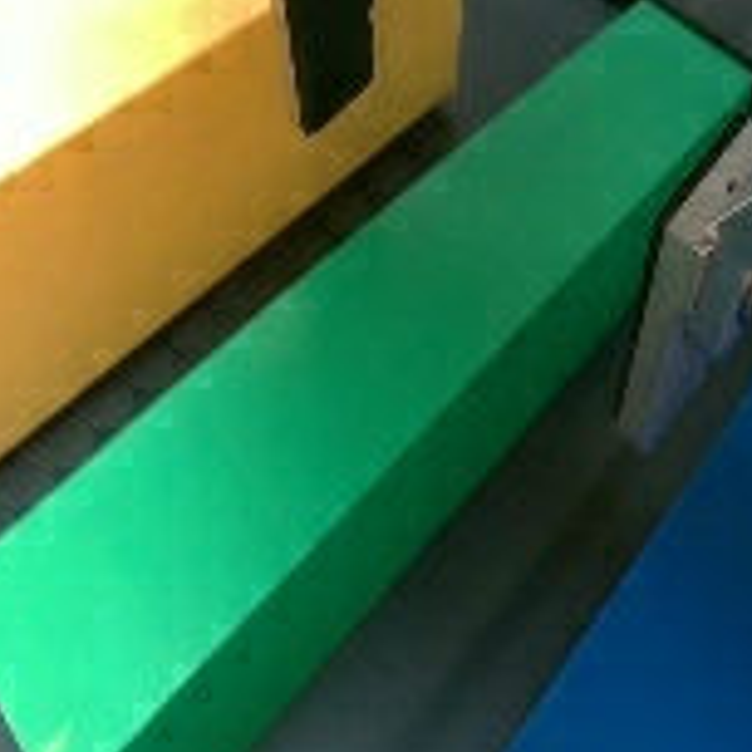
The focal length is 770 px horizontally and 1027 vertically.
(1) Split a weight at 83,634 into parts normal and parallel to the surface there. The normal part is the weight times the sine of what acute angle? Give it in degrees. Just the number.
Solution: 90
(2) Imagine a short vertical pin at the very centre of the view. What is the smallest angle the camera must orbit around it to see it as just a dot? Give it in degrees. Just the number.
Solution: 39
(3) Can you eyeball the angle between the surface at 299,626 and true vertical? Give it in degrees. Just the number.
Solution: 1
